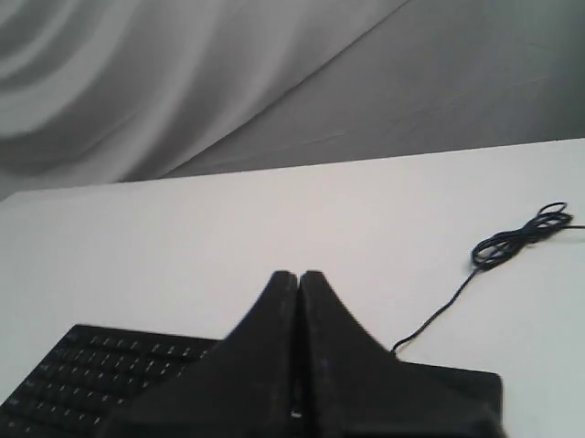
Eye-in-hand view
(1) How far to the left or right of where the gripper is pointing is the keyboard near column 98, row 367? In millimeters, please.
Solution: 179 millimeters to the left
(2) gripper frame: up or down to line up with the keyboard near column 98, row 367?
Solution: down
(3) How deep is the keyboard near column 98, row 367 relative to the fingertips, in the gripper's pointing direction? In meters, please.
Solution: around 0.245 meters
